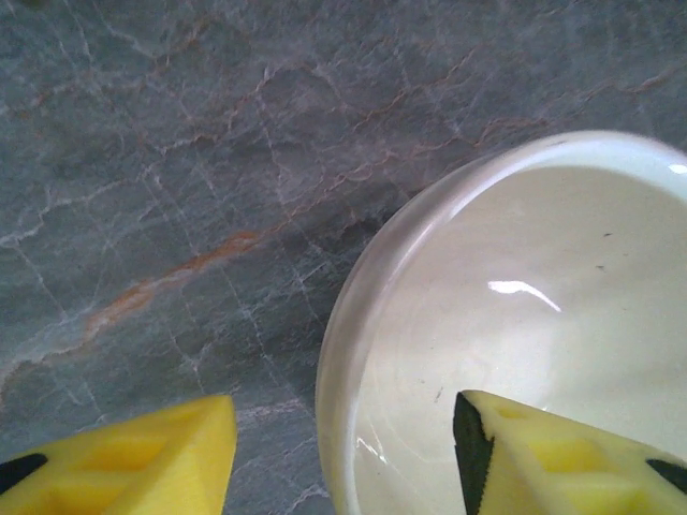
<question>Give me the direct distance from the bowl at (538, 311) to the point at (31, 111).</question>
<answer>The straight-line distance between the bowl at (538, 311) and the point at (31, 111) is 154 millimeters.</answer>
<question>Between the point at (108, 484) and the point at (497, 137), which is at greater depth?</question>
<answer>As for the point at (108, 484) and the point at (497, 137), the farther away is the point at (497, 137).</answer>
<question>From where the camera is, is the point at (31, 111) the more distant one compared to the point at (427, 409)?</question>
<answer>no</answer>
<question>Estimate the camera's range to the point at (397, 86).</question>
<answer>Measured from the camera, the point at (397, 86) is 135 millimeters away.</answer>
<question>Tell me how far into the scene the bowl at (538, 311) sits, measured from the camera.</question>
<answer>Looking through the camera, the bowl at (538, 311) is about 133 millimeters away.</answer>
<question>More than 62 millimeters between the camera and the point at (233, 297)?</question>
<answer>yes</answer>
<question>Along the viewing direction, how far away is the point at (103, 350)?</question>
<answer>The point at (103, 350) has a depth from the camera of 116 millimeters.</answer>
